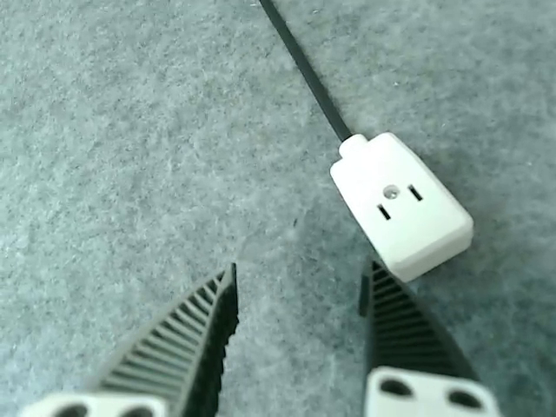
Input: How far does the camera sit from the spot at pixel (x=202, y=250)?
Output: about 18 cm
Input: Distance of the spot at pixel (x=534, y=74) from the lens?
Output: about 15 cm
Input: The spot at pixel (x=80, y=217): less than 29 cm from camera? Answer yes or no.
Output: yes
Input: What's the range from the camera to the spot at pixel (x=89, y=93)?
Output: about 24 cm
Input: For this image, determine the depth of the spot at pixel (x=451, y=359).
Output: about 8 cm
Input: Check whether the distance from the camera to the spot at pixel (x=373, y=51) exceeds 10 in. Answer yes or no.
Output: no
